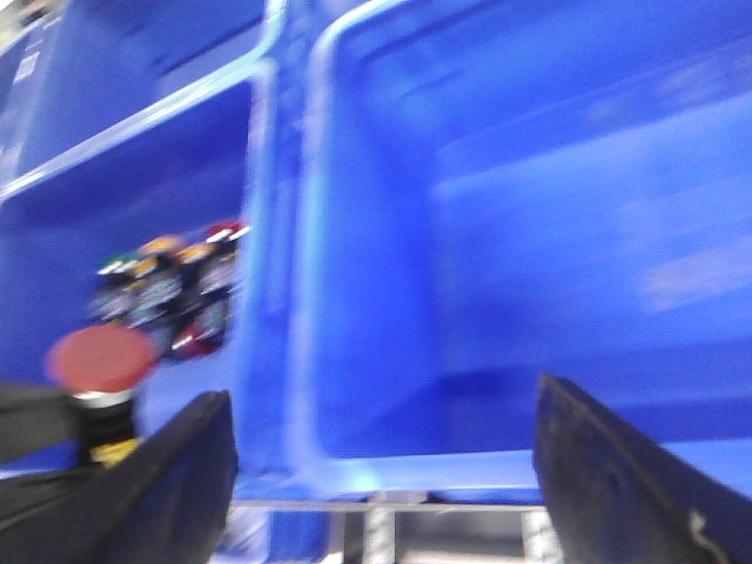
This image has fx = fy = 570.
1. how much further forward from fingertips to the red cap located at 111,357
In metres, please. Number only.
0.116
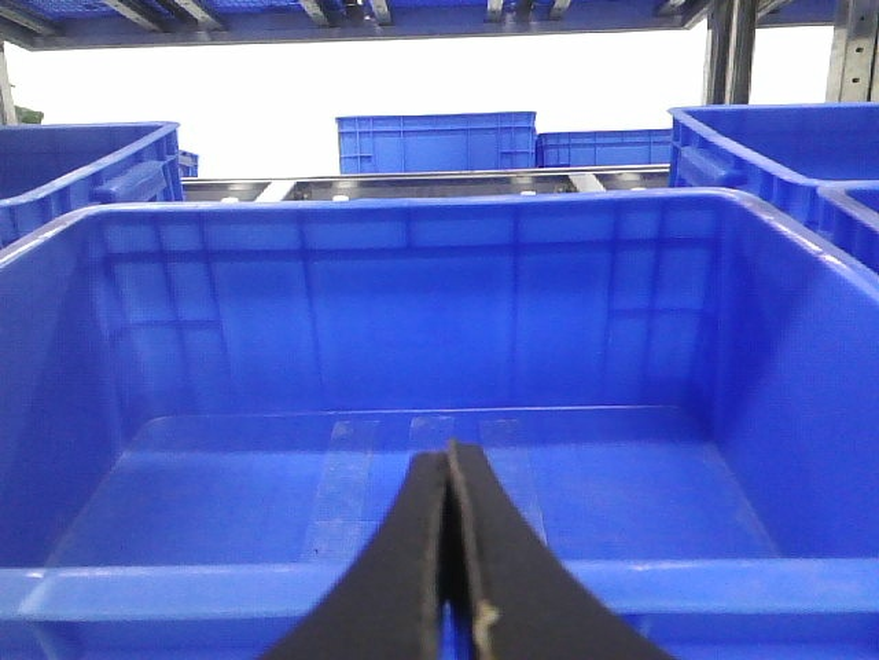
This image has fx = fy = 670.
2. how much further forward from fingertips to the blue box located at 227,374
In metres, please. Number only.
0.329
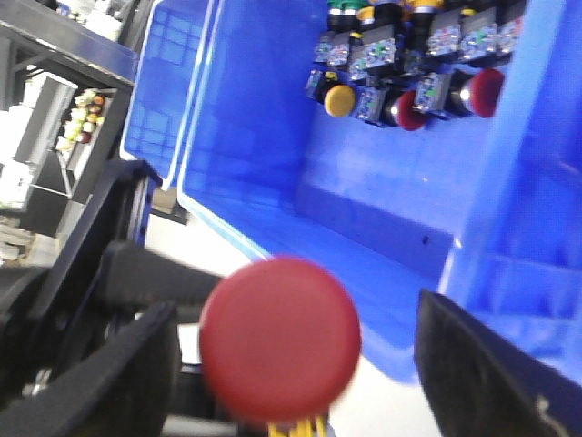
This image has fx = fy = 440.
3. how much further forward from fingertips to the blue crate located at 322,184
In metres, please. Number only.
0.428
